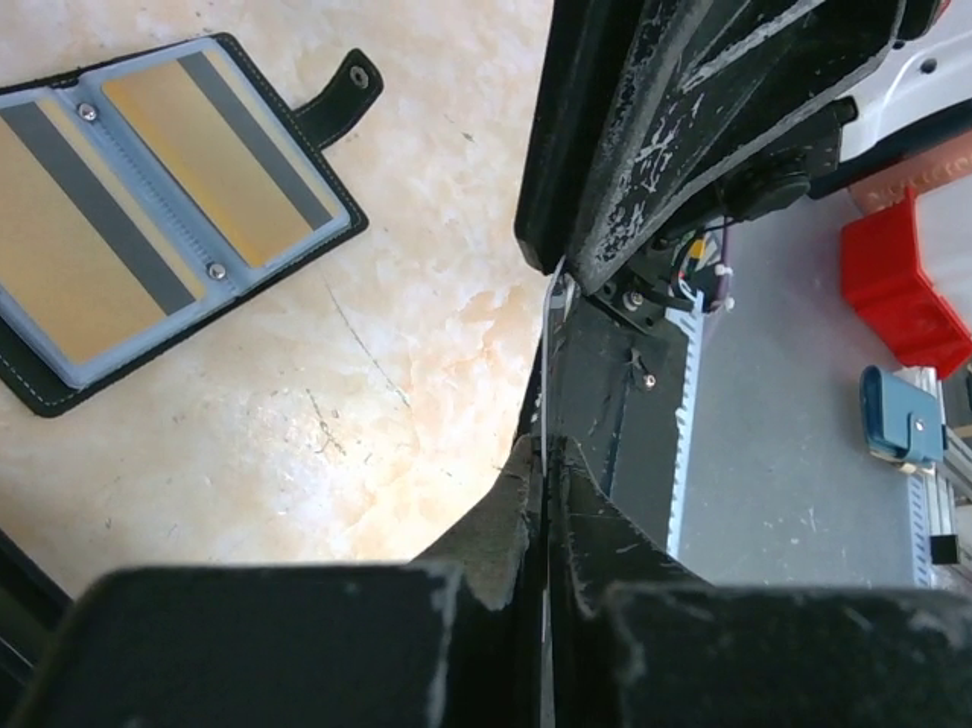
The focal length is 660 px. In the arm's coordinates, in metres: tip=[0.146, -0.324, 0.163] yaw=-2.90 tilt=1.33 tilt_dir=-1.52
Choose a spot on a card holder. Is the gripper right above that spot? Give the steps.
Card holder: at (116, 193)
Spot straight below the gripper: (310, 532)
Offset right in the image ≈ -0.094 m
Offset up in the image ≈ 0.111 m
Image right, in the arm's axes = (cos(yaw), sin(yaw)) = (cos(-2.90), sin(-2.90)) = (-0.971, -0.239)
Image up, in the arm's axes = (-sin(yaw), cos(yaw)) = (0.239, -0.971)
Move = offset right × image right + offset up × image up = -0.094 × (-0.971, -0.239) + 0.111 × (0.239, -0.971) = (0.118, -0.085) m
New position = tip + move = (0.146, -0.324) + (0.118, -0.085) = (0.264, -0.409) m
Distance to move = √(0.118² + (-0.085)²) = 0.145 m
Lined up (within 0.02 m)? 0.145 ≥ 0.02, so no
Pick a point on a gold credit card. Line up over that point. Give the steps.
Gold credit card: at (187, 105)
Spot straight below the gripper: (310, 532)
Offset right in the image ≈ -0.080 m
Offset up in the image ≈ 0.160 m
Image right, in the arm's axes = (cos(yaw), sin(yaw)) = (cos(-2.90), sin(-2.90)) = (-0.971, -0.239)
Image up, in the arm's axes = (-sin(yaw), cos(yaw)) = (0.239, -0.971)
Move = offset right × image right + offset up × image up = -0.080 × (-0.971, -0.239) + 0.160 × (0.239, -0.971) = (0.116, -0.136) m
New position = tip + move = (0.146, -0.324) + (0.116, -0.136) = (0.262, -0.460) m
Distance to move = √(0.116² + (-0.136)²) = 0.179 m
Already lined up (within 0.02 m)? 0.179 ≥ 0.02, so no
